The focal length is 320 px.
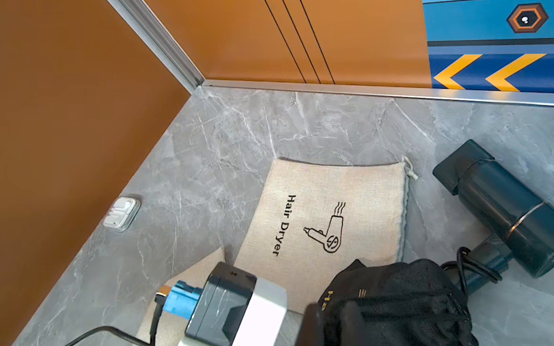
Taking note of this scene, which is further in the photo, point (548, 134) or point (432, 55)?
point (432, 55)

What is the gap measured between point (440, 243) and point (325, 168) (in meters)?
0.206

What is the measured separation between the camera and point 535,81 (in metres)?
0.424

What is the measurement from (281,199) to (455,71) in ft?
1.147

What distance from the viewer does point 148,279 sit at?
587mm

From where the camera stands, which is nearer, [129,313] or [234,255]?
[234,255]

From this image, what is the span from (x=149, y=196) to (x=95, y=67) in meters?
0.275

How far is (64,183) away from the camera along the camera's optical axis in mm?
723

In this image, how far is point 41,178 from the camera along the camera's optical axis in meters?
0.693

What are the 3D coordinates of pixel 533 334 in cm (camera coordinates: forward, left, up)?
(30.3, -26.2, -15.4)

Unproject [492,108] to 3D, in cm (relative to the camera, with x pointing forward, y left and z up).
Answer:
(43.7, -33.0, 9.2)

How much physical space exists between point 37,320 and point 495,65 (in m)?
0.863

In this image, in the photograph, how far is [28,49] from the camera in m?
0.636

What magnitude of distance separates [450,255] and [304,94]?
39.9cm

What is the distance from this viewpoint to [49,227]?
0.719 meters

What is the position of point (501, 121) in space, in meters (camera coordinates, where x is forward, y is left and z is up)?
(0.420, -0.332, 0.070)

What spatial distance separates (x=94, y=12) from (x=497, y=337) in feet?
2.775

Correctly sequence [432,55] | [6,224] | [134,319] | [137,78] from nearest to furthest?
[432,55] → [134,319] → [6,224] → [137,78]

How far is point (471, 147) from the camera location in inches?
14.92

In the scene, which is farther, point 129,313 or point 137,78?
point 137,78

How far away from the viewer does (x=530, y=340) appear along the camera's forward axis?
0.303 m

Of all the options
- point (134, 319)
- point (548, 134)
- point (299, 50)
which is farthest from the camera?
point (299, 50)

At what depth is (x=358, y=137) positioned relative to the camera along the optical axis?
52.9 centimetres
